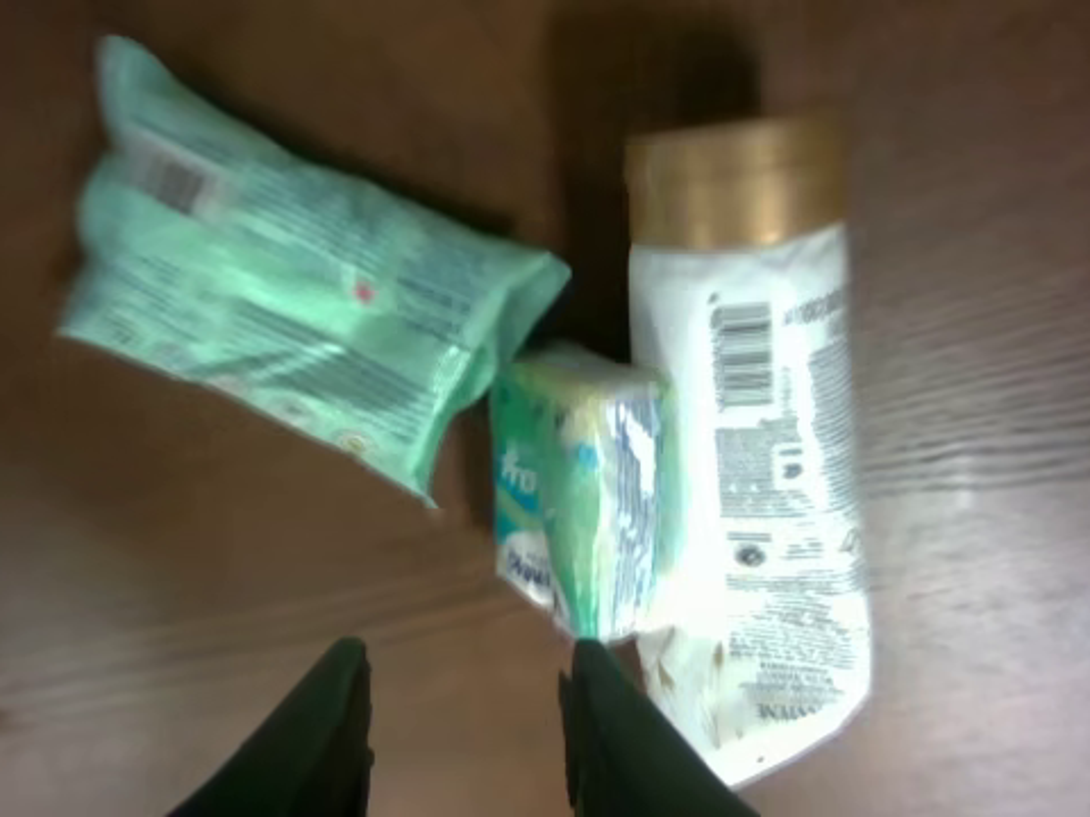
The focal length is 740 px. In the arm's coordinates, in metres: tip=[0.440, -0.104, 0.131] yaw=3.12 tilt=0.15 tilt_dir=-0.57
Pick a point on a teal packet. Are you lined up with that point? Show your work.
Teal packet: at (577, 407)
Spot straight below the gripper: (517, 396)
Offset right in the picture ≈ 0.016 m
Offset up in the picture ≈ 0.003 m
Picture right, in the arm's axes = (cos(yaw), sin(yaw)) = (cos(3.12), sin(3.12)) = (-1.000, 0.022)
Picture up, in the arm's axes = (-sin(yaw), cos(yaw)) = (-0.022, -1.000)
Move = offset right · picture right + offset up · picture up = 0.016 · (-1.000, 0.022) + 0.003 · (-0.022, -1.000) = (-0.016, -0.003) m
Goal = tip + move = (0.440, -0.104) + (-0.016, -0.003) = (0.424, -0.107) m
Distance to move = √((-0.016)² + (-0.003)²) = 0.016 m
Lined up (within 0.02 m)? 0.016 < 0.02, so yes
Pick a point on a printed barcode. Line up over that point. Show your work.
Printed barcode: at (739, 318)
Spot straight below the gripper: (517, 396)
Offset right in the picture ≈ 0.051 m
Offset up in the picture ≈ 0.026 m
Picture right, in the arm's axes = (cos(yaw), sin(yaw)) = (cos(3.12), sin(3.12)) = (-1.000, 0.022)
Picture up, in the arm's axes = (-sin(yaw), cos(yaw)) = (-0.022, -1.000)
Move = offset right · picture right + offset up · picture up = 0.051 · (-1.000, 0.022) + 0.026 · (-0.022, -1.000) = (-0.052, -0.025) m
Goal = tip + move = (0.440, -0.104) + (-0.052, -0.025) = (0.388, -0.129) m
Distance to move = √((-0.052)² + (-0.025)²) = 0.058 m
Lined up to begin with (within 0.02 m)? 0.058 ≥ 0.02, so no
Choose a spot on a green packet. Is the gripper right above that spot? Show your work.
Green packet: at (280, 284)
Spot straight below the gripper: (517, 396)
Offset right in the picture ≈ -0.063 m
Offset up in the picture ≈ 0.029 m
Picture right, in the arm's axes = (cos(yaw), sin(yaw)) = (cos(3.12), sin(3.12)) = (-1.000, 0.022)
Picture up, in the arm's axes = (-sin(yaw), cos(yaw)) = (-0.022, -1.000)
Move = offset right · picture right + offset up · picture up = -0.063 · (-1.000, 0.022) + 0.029 · (-0.022, -1.000) = (0.062, -0.030) m
Goal = tip + move = (0.440, -0.104) + (0.062, -0.030) = (0.502, -0.134) m
Distance to move = √(0.062² + (-0.030)²) = 0.069 m
Lined up (within 0.02 m)? 0.069 ≥ 0.02, so no
